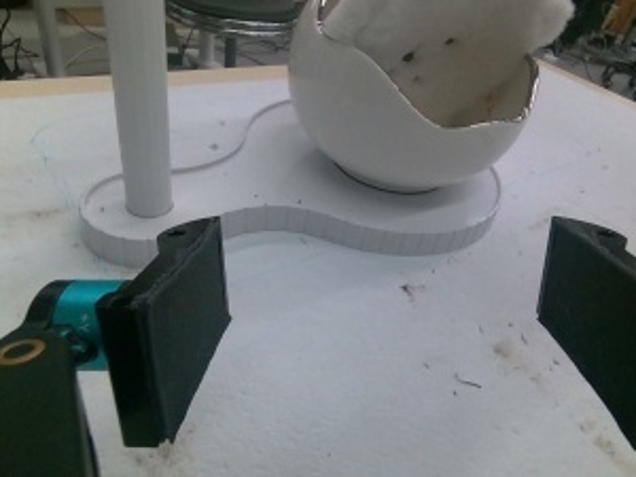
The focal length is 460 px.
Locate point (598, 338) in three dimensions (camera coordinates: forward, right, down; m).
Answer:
(0.085, 0.054, 0.019)

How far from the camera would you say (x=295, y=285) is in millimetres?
215

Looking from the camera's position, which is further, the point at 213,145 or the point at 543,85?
the point at 543,85

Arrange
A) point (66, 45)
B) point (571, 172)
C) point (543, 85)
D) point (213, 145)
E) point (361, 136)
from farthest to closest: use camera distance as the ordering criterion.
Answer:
point (66, 45)
point (543, 85)
point (571, 172)
point (213, 145)
point (361, 136)

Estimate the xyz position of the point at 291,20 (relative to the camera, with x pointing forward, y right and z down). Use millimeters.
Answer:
(1077, -60, -509)

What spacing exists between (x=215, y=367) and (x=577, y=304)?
0.420 ft

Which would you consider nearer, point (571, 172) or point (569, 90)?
point (571, 172)

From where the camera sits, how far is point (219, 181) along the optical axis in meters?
0.246

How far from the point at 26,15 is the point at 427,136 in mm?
2534

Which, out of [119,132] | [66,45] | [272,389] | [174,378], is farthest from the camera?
[66,45]

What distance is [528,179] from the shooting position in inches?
13.50

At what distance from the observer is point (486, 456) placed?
0.531ft

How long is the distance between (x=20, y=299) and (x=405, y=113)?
0.578 feet

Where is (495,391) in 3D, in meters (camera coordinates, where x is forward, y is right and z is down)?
(0.185, 0.073, 0.063)

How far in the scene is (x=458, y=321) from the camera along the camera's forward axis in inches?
8.36

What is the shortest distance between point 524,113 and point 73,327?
0.231 metres

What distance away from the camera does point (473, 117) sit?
286mm

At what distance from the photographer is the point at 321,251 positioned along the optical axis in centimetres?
23.6

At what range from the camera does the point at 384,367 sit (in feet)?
0.608

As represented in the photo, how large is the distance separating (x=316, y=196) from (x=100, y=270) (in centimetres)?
11.1

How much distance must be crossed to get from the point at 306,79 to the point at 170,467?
0.585ft

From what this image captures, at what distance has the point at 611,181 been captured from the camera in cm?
36.5

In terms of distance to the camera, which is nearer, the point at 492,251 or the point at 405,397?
the point at 405,397
